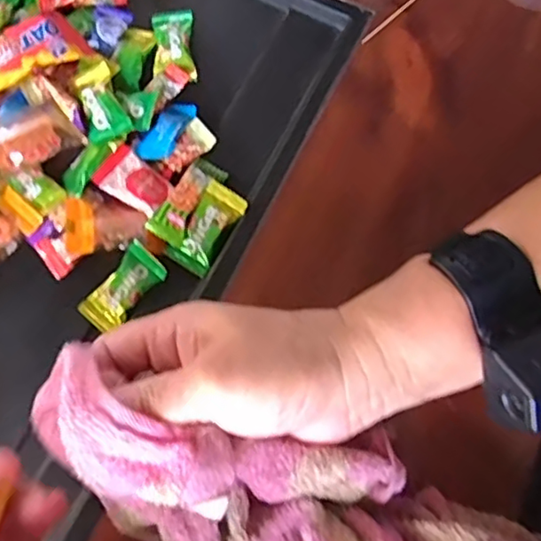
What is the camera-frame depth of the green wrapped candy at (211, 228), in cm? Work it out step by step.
Edge pixels: (231, 189), (181, 267)
Real size parallel to the image plane ≈ 5.4 cm
Size in the image = √((231 − 181)² + (267 − 189)²) = 93 px
Focal length ≈ 600 px
Depth = focal length × real size ÷ size in the image = 600 × 5.4 ÷ 93 = 34.8 cm
